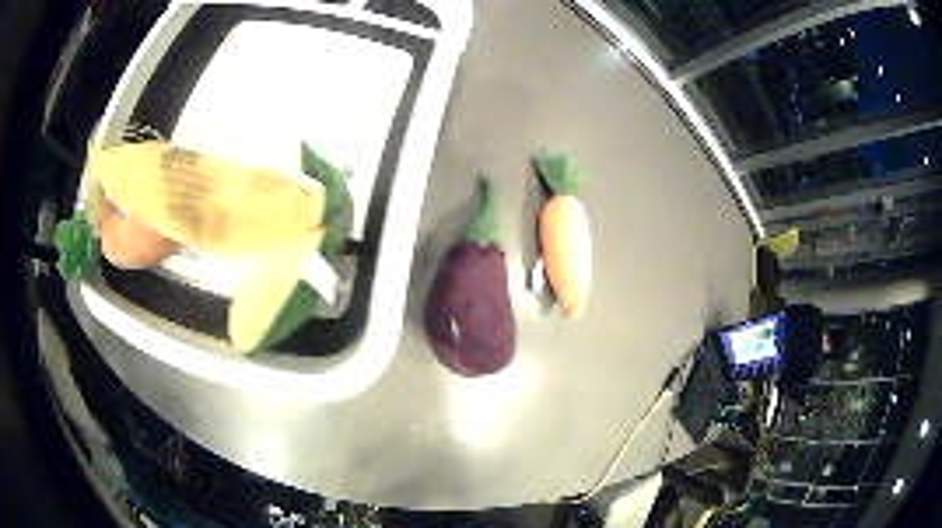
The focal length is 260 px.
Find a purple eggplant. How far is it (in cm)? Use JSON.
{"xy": [471, 326], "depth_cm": 21.8}
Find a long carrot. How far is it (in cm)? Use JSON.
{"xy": [565, 218], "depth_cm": 31.3}
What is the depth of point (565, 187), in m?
0.34
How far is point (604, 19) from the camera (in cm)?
118.9
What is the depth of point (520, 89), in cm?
37.2
